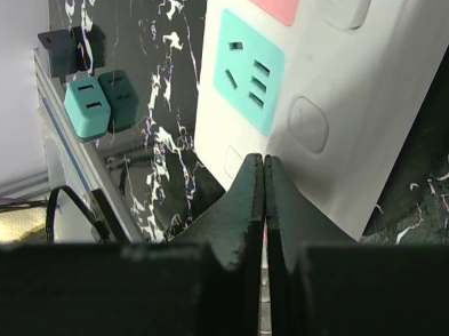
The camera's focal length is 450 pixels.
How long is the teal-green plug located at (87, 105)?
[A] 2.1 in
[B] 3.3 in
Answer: [A]
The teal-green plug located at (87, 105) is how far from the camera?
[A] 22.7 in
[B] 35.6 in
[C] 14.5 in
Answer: [C]
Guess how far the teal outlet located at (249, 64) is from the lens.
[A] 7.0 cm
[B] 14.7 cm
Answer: [B]
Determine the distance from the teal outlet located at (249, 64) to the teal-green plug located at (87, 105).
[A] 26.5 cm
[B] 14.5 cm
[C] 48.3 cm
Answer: [A]
